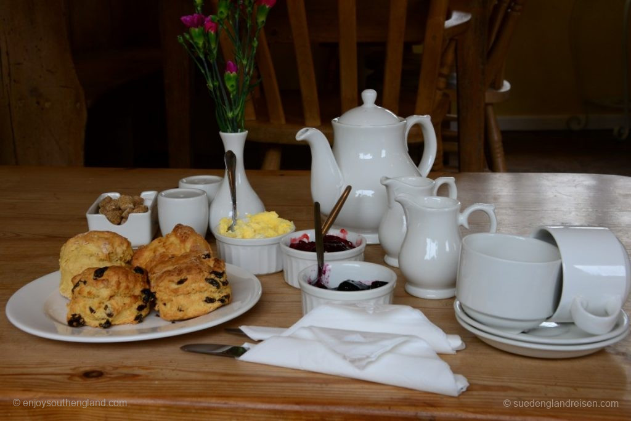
From the camera's viewpoint, the closer of the white teacup @ [508, 280] and the spot at pixel [399, 142] is the white teacup @ [508, 280].
From the camera's viewpoint, the closer of the white oval plate @ [52, 312] and the teapot @ [364, 162] is the white oval plate.
In the real scene, the saucer @ [548, 331] and the plate of scones @ [133, 289] are separated by 15.2 in, point to point.
